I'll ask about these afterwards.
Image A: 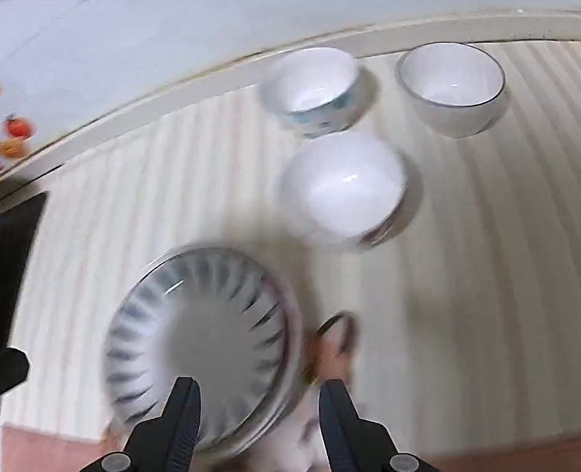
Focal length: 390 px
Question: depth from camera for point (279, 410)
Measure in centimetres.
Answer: 27.7cm

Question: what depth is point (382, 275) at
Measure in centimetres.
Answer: 33.9cm

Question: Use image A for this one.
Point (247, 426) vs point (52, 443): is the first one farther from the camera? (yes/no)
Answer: No

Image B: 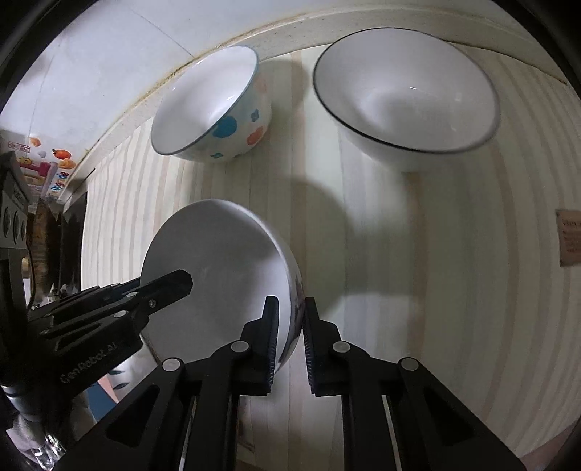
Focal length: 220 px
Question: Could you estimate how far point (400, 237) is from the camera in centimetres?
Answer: 13.9cm

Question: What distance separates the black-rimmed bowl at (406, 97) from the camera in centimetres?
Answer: 14.0cm

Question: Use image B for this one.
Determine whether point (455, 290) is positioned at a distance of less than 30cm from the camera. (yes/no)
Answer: Yes

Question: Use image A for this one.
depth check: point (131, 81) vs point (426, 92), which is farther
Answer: Point (131, 81)

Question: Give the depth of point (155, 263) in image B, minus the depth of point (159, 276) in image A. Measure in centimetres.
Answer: -22.4cm

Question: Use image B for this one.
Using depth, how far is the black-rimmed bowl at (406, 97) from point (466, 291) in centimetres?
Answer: 16.0cm

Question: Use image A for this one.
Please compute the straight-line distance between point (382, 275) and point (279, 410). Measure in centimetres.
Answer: 14.8cm

